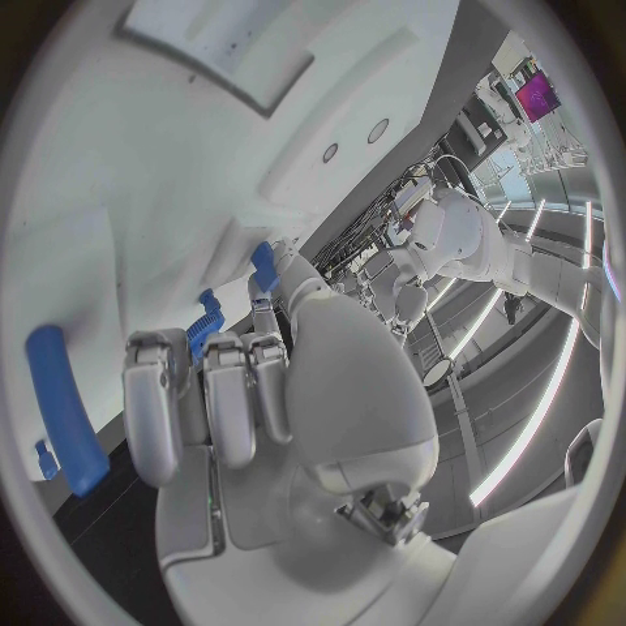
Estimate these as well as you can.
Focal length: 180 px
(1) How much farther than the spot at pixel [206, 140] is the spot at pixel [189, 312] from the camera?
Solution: The depth of the spot at pixel [189, 312] exceeds that of the spot at pixel [206, 140] by 3.4 inches.
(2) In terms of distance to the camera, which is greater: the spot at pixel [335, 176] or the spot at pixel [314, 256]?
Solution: Of the spot at pixel [335, 176] and the spot at pixel [314, 256], the more distant from the viewpoint is the spot at pixel [314, 256].
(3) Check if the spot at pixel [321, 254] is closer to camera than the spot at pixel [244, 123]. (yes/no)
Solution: No
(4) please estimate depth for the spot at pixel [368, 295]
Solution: The distance between the lens and the spot at pixel [368, 295] is 10.5 inches.
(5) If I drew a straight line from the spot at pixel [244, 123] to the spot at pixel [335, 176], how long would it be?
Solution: The vector from the spot at pixel [244, 123] to the spot at pixel [335, 176] has a length of 3.8 inches.
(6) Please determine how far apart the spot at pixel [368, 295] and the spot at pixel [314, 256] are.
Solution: The direct distance between the spot at pixel [368, 295] and the spot at pixel [314, 256] works out to 9.7 inches.
